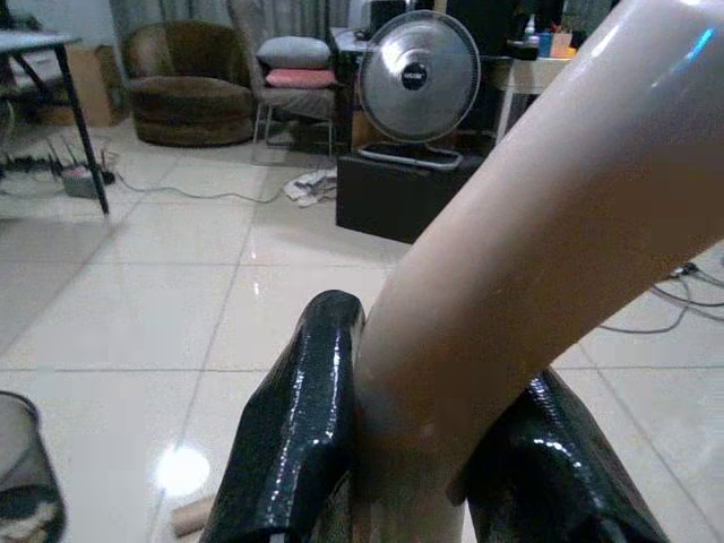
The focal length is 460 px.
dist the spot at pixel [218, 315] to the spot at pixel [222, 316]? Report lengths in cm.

1.1 centimeters.

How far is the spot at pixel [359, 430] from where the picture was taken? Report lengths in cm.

6.4 centimeters.

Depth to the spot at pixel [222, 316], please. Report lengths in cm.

122.8 centimeters.

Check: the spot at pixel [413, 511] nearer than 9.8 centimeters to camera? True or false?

True.

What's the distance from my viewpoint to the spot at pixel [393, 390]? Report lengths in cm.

6.0 centimeters.

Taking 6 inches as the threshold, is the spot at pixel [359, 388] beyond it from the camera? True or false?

False.

